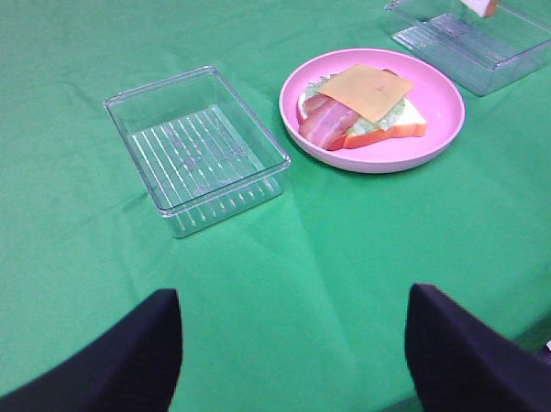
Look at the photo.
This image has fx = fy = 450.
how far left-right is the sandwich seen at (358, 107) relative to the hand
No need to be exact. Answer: That's 8 centimetres right.
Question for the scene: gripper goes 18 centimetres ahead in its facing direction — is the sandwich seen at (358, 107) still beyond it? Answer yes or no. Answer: Yes
